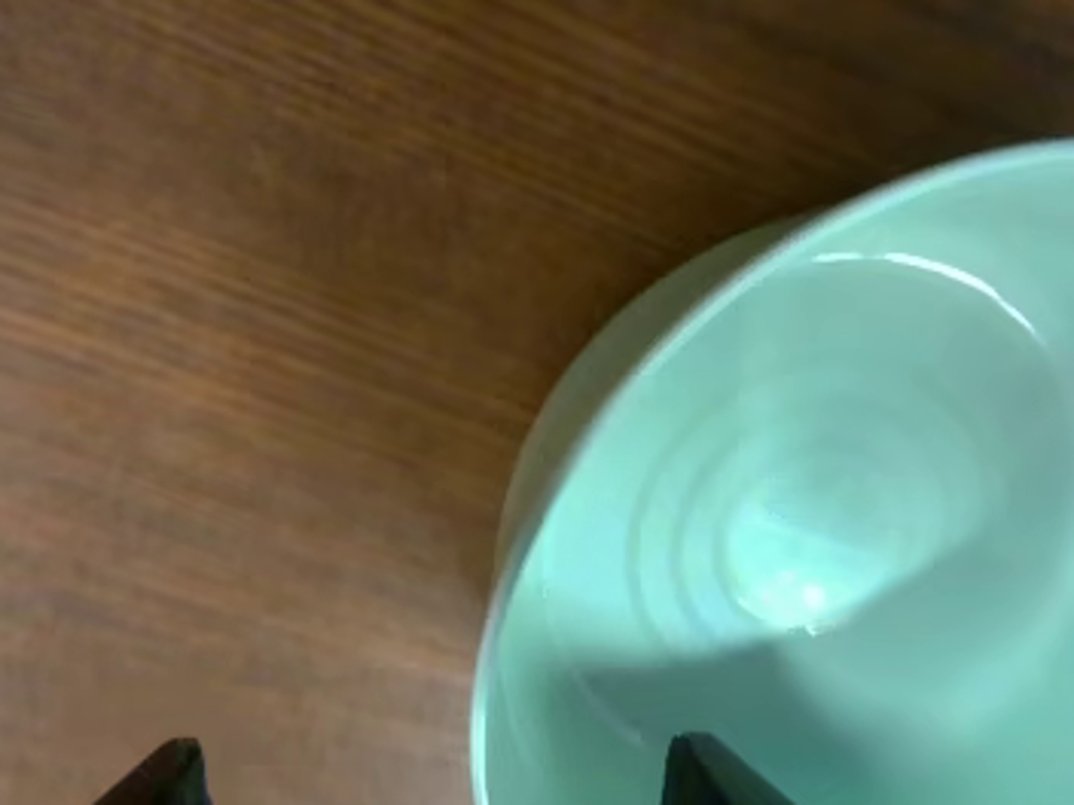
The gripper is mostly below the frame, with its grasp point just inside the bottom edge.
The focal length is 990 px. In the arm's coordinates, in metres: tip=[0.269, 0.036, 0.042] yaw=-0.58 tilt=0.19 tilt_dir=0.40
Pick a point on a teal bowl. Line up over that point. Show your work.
Teal bowl: pixel (965, 516)
Going straight down, the gripper lands at: (402, 561)
Offset right in the image ≈ 0.083 m
Offset up in the image ≈ 0.007 m
Image right, in the arm's axes = (cos(yaw), sin(yaw)) = (cos(-0.58), sin(-0.58)) = (0.836, -0.548)
Image up, in the arm's axes = (-sin(yaw), cos(yaw)) = (0.548, 0.836)
Move = offset right × image right + offset up × image up = 0.083 × (0.836, -0.548) + 0.007 × (0.548, 0.836) = (0.073, -0.040) m
Goal = tip + move = (0.269, 0.036) + (0.073, -0.040) = (0.342, -0.004) m
Length of the move = √(0.073² + (-0.040)²) = 0.083 m
Lined up before the move (within 0.02 m)? 0.083 ≥ 0.02, so no
